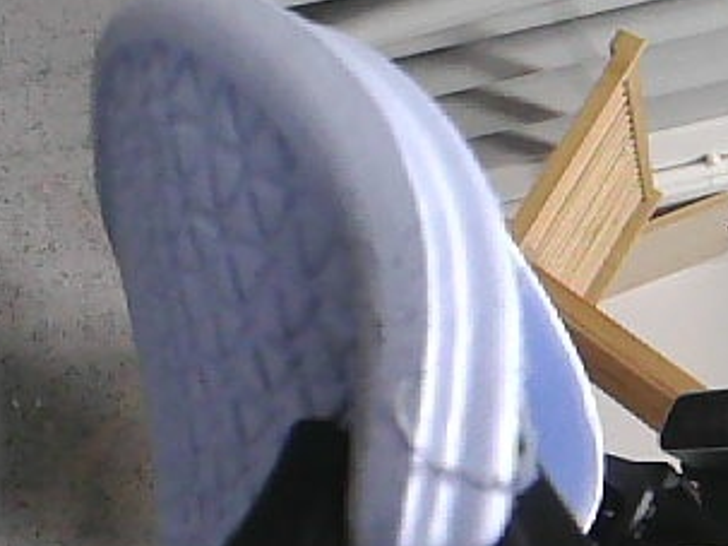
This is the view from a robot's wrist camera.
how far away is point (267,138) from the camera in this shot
about 12.9 centimetres
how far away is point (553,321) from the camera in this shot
about 19.6 centimetres
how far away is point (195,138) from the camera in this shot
about 14.5 centimetres
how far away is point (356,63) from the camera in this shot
about 12.6 centimetres
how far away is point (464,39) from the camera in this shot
about 103.6 centimetres
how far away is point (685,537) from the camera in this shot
about 39.3 centimetres
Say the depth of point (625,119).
about 103.5 centimetres
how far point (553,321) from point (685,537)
about 22.4 centimetres
